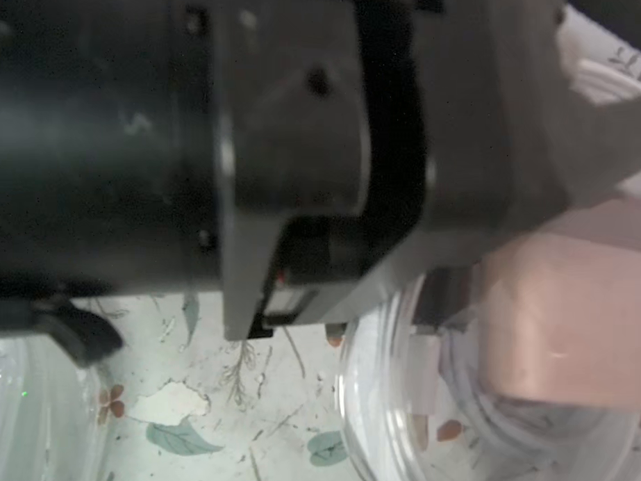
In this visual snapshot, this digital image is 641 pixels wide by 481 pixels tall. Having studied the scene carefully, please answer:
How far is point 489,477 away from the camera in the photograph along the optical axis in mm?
123

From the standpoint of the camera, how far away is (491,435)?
0.418 feet

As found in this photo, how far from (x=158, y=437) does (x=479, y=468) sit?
0.371ft

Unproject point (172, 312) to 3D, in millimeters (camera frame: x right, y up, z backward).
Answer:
(-57, -28, -194)

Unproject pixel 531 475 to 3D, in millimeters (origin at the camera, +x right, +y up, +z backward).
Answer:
(60, -62, -119)

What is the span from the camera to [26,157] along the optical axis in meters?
0.061

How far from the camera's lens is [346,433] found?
0.143m

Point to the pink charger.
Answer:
(580,326)

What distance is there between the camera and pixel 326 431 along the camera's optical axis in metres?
0.149

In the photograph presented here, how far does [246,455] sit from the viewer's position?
0.509 ft

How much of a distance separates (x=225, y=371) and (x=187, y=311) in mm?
31

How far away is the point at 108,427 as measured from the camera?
0.181 meters

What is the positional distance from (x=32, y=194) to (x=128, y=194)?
1.1 centimetres

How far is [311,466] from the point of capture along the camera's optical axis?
0.145 m
